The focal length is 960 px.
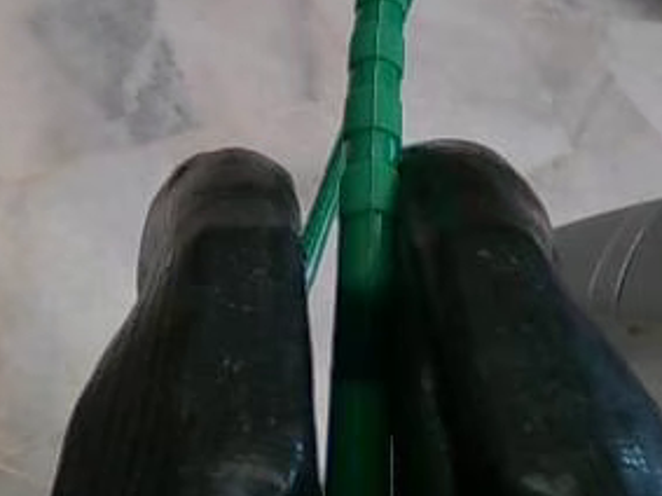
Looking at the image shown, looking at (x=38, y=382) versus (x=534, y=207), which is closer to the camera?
(x=534, y=207)

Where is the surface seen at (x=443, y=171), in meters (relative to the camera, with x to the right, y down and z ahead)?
(0.010, -0.007, 0.084)

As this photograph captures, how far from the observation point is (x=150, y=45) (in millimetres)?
1014

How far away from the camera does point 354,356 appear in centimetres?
8.3

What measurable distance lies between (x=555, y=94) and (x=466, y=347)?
1201 mm

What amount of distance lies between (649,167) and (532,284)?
1.22m

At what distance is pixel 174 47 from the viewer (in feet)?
3.36

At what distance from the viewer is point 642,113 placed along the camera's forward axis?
4.140ft

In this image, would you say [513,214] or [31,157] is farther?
[31,157]

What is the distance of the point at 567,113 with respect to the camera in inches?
47.72

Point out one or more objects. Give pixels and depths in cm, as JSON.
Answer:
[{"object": "green bar", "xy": [375, 43], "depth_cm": 10.0}]

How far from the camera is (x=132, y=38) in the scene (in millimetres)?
1010

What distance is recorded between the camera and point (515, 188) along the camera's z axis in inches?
3.28

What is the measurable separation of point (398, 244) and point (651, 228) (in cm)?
31.0

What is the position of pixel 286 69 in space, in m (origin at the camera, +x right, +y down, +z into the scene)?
(-0.050, -0.205, 1.072)

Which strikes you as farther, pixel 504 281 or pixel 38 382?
pixel 38 382

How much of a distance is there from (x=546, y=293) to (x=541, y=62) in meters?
1.22

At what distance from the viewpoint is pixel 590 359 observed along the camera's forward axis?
0.217 feet
